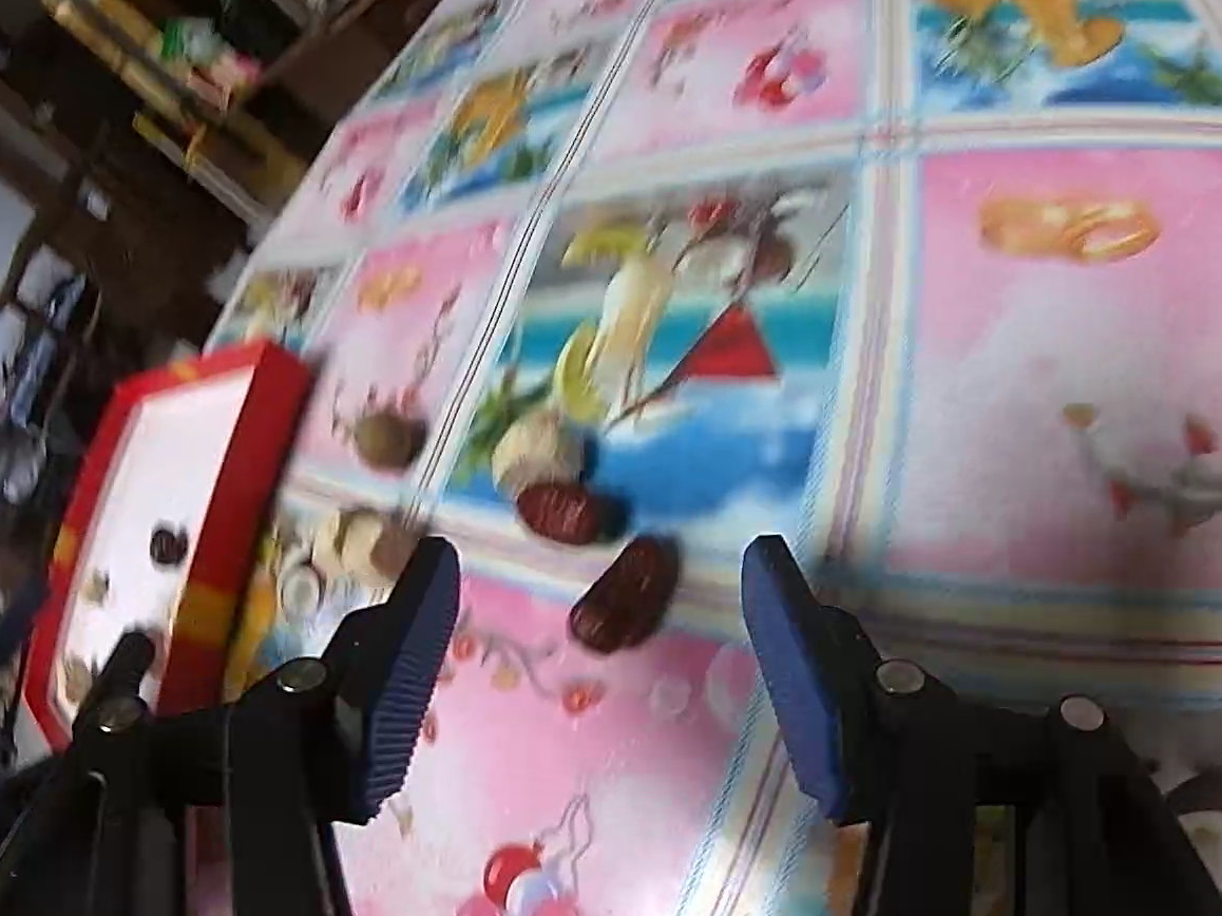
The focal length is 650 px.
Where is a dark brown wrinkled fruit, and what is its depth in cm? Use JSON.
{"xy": [630, 600], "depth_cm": 14.6}
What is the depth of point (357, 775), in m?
0.07
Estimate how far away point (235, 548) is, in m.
0.25
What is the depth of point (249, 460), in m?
0.27
